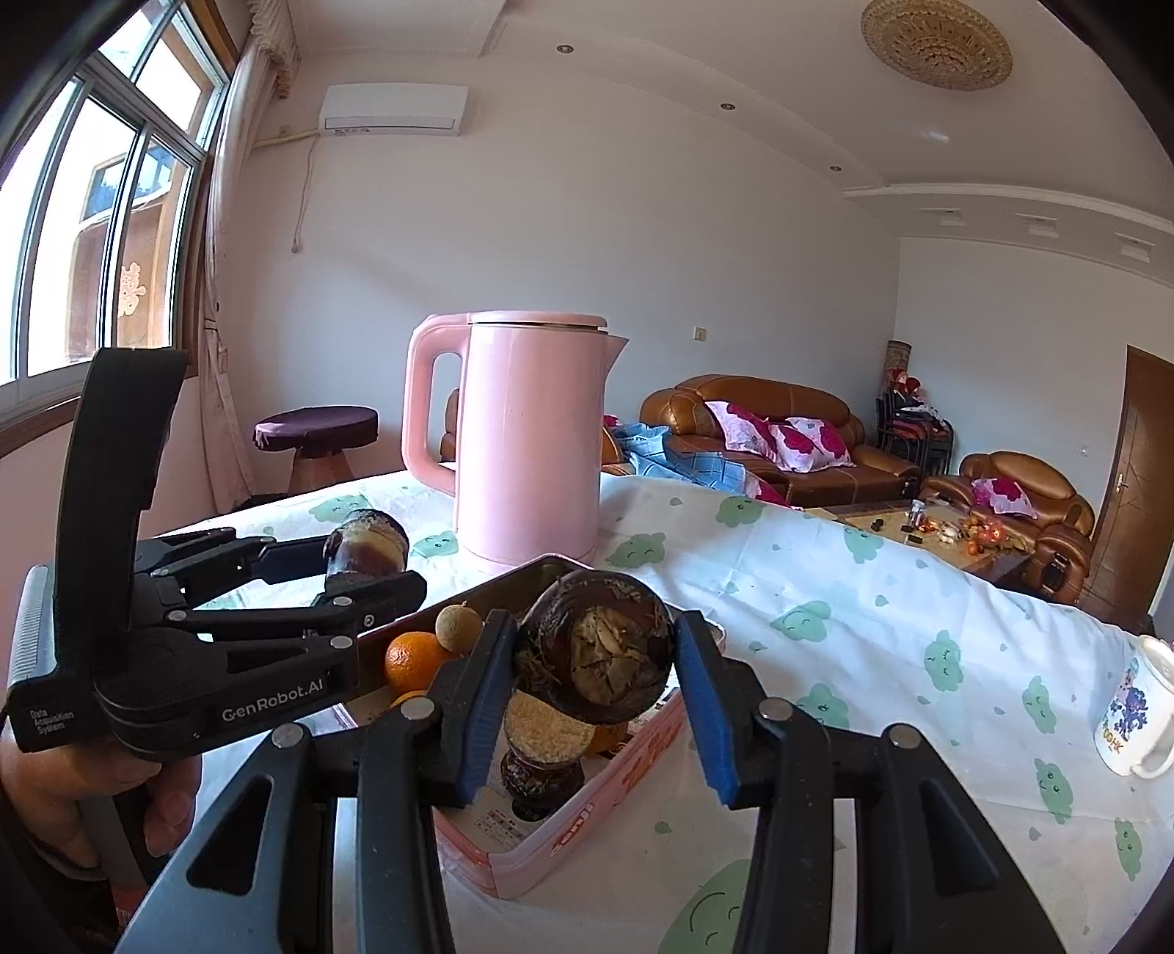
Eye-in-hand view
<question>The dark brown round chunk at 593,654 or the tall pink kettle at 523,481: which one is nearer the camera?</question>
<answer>The dark brown round chunk.</answer>
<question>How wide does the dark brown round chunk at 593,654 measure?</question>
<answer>Around 0.040 m.</answer>
